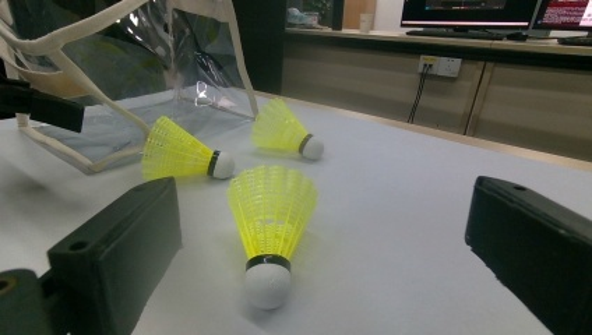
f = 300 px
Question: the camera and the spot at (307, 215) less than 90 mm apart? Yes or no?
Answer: No.

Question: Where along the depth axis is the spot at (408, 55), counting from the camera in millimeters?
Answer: 1529 mm.

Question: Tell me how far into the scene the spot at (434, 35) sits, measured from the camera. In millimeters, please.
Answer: 1495 mm.

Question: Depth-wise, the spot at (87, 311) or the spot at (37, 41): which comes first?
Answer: The spot at (87, 311).

